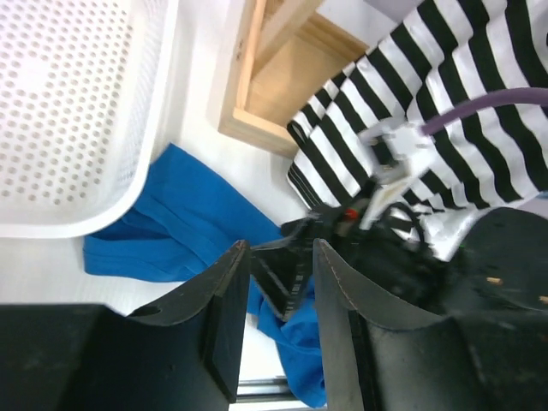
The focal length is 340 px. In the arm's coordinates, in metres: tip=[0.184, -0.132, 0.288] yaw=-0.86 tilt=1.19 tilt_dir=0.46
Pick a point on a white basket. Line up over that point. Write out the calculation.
White basket: pixel (84, 64)
Where the gripper would land: (160, 273)
Error right in the image ≈ -0.103 m
Error up in the image ≈ 0.234 m
Image right, in the arm's axes = (cos(yaw), sin(yaw)) = (cos(-0.86), sin(-0.86)) = (0.652, -0.758)
Image up, in the arm's axes = (-sin(yaw), cos(yaw)) = (0.758, 0.652)
Move = error right × image right + error up × image up = -0.103 × (0.652, -0.758) + 0.234 × (0.758, 0.652) = (0.110, 0.231) m
Goal = tip + move = (0.184, -0.132) + (0.110, 0.231) = (0.294, 0.099) m
Distance to move = √(0.110² + 0.231²) = 0.256 m
Already lined up (within 0.02 m)? 0.256 ≥ 0.02, so no
